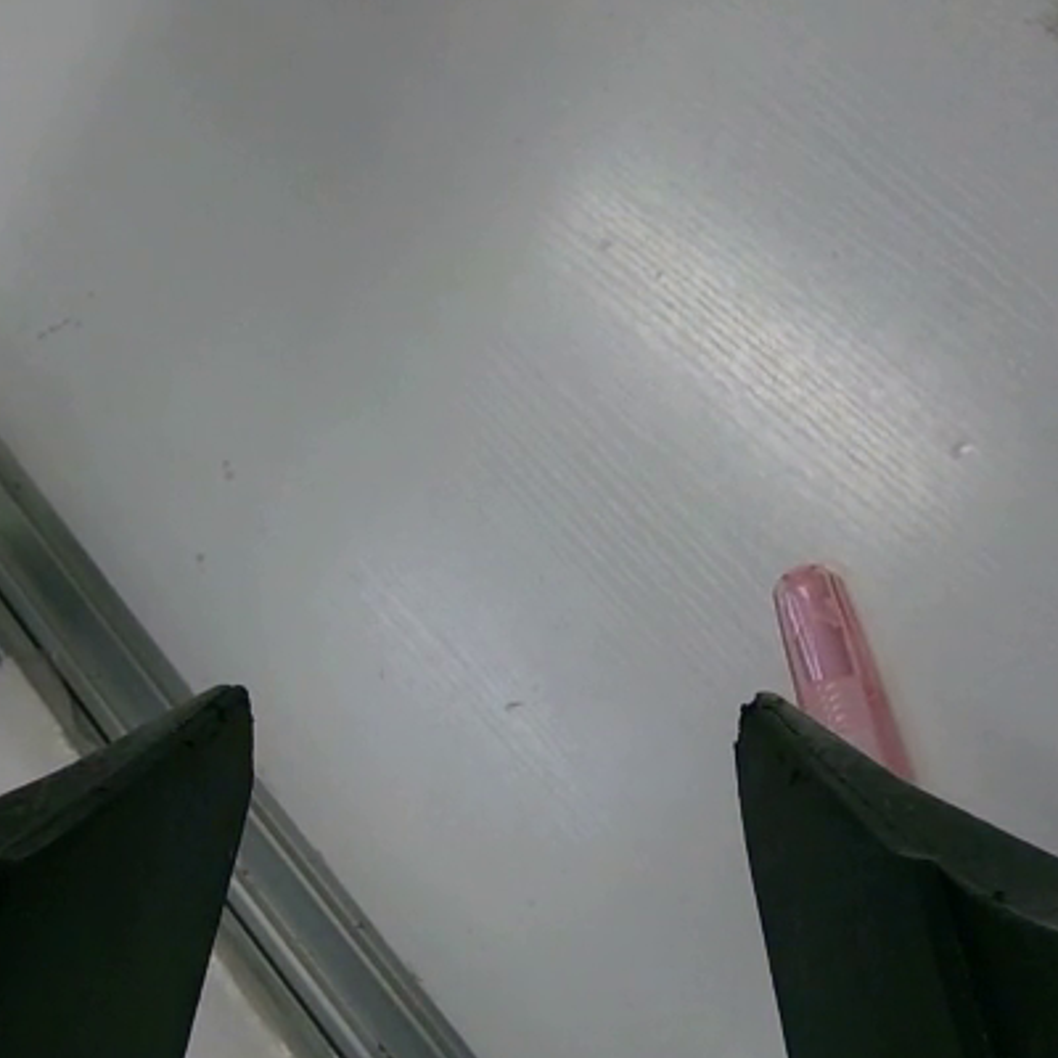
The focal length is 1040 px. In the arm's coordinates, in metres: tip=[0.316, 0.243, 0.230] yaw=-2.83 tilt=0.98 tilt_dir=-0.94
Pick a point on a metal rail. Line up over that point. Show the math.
Metal rail: pixel (19, 522)
Spot straight below the gripper: (788, 662)
Error right in the image ≈ -0.368 m
Error up in the image ≈ 0.061 m
Image right, in the arm's axes = (cos(yaw), sin(yaw)) = (cos(-2.83), sin(-2.83)) = (-0.952, -0.307)
Image up, in the arm's axes = (-sin(yaw), cos(yaw)) = (0.307, -0.952)
Move = error right × image right + error up × image up = -0.368 × (-0.952, -0.307) + 0.061 × (0.307, -0.952) = (0.369, 0.055) m
Target = tip + move = (0.316, 0.243) + (0.369, 0.055) = (0.685, 0.298) m
Distance to move = √(0.369² + 0.055²) = 0.373 m
Lined up to begin with (within 0.02 m)? 0.373 ≥ 0.02, so no
